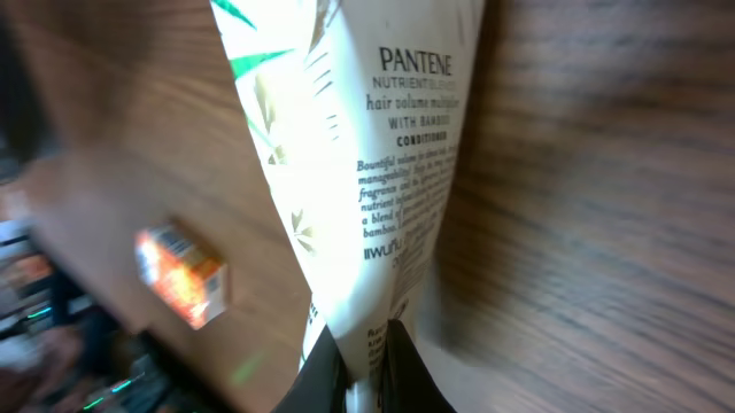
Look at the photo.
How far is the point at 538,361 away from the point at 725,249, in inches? 2.9 inches
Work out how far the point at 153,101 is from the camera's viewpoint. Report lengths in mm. 229 millimeters
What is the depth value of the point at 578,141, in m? 0.103 meters
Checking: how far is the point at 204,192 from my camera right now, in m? 0.239 meters
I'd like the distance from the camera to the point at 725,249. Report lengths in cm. 9.4 centimeters
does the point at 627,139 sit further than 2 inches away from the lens yep
